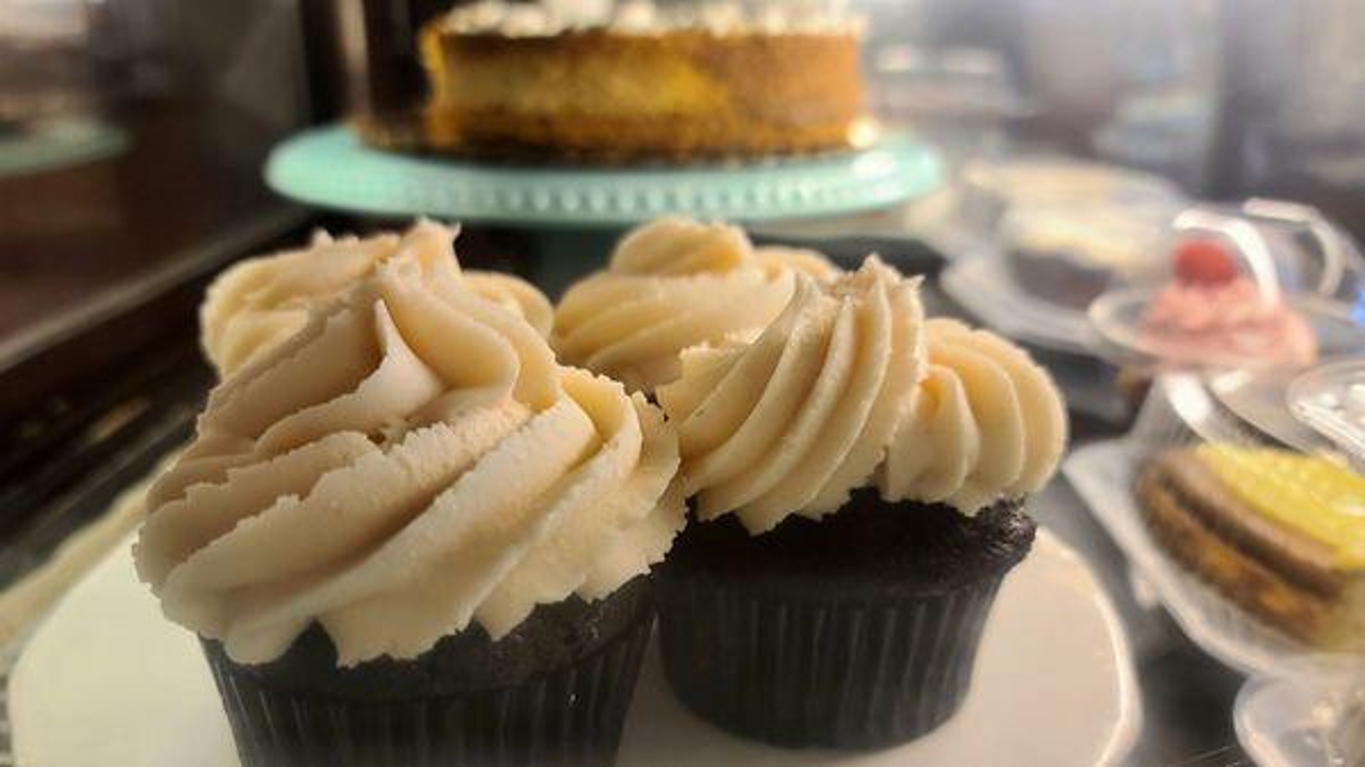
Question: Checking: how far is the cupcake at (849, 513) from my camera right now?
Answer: 331 mm.

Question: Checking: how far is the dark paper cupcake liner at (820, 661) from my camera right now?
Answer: 344 mm.

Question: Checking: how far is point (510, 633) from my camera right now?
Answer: 310 mm.

